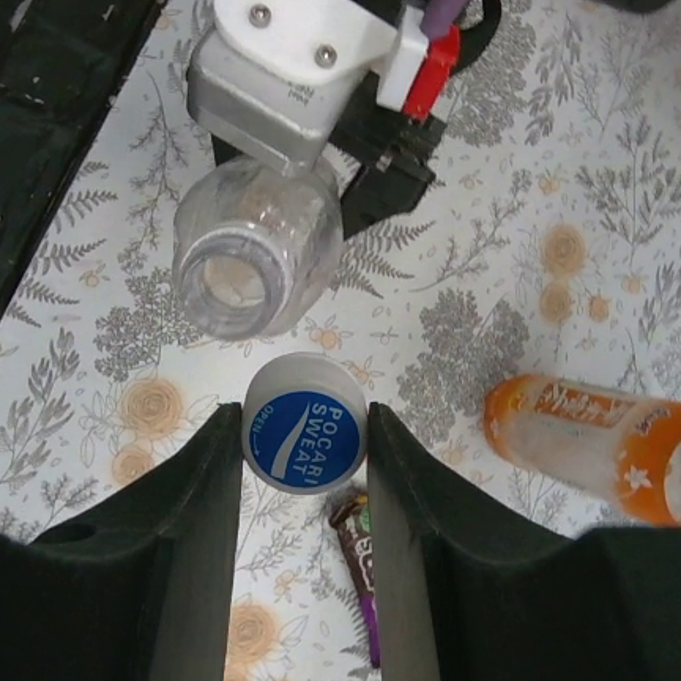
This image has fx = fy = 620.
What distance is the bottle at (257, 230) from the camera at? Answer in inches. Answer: around 6.8 in
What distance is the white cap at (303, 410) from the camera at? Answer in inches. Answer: around 5.4 in
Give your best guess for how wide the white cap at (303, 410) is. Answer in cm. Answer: around 2.8 cm
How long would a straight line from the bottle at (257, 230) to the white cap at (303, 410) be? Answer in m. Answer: around 0.059 m
